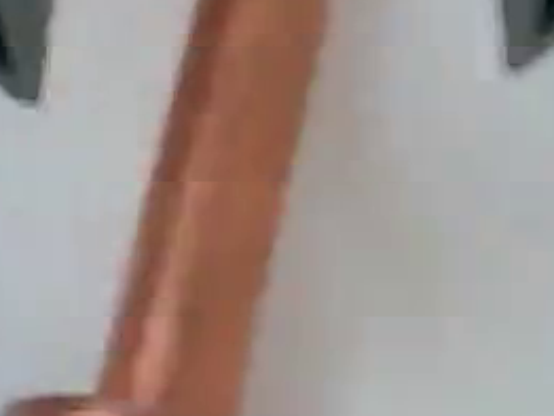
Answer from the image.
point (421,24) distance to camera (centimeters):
17
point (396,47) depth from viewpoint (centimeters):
17
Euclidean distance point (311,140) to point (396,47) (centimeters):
2
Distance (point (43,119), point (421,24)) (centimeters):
7
